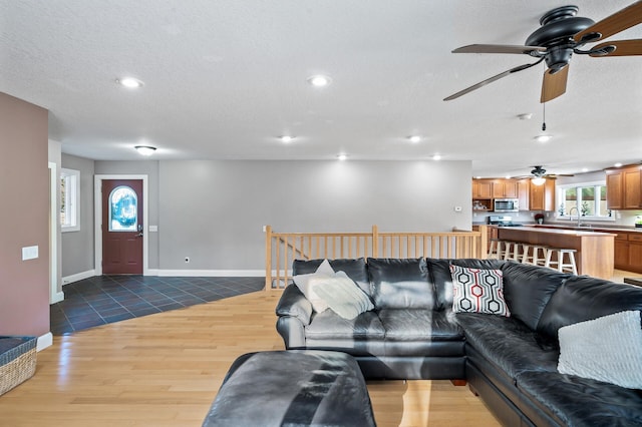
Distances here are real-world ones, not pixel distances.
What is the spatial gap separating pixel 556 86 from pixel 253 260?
5.91m

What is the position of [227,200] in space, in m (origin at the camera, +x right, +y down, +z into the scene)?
(-2.02, -0.27, 6.84)

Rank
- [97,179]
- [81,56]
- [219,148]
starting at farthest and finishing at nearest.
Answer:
[97,179]
[219,148]
[81,56]

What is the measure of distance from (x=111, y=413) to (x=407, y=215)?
19.5 ft

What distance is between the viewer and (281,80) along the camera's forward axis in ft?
9.03

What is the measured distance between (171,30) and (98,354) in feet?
10.2

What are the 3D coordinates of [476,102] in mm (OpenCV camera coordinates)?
(1637, -1163, 3330)

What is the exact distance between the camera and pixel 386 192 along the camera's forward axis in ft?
22.7

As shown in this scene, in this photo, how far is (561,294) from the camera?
7.99ft

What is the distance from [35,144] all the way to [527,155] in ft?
25.3

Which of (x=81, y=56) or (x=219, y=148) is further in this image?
(x=219, y=148)

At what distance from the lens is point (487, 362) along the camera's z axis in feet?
7.43

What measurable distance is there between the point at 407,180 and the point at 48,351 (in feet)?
20.7

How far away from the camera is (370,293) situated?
10.6 ft

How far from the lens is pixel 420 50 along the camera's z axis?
2266 millimetres

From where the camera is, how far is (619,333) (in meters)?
1.82

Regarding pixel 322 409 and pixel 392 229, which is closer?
pixel 322 409

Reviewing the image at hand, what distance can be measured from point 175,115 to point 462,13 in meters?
3.19

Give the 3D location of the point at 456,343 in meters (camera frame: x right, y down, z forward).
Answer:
(1.11, 1.06, 2.60)

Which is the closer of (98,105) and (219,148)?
(98,105)

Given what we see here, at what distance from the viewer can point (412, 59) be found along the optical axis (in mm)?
2398

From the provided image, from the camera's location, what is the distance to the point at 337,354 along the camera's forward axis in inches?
87.3

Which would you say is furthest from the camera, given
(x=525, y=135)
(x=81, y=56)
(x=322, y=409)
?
(x=525, y=135)
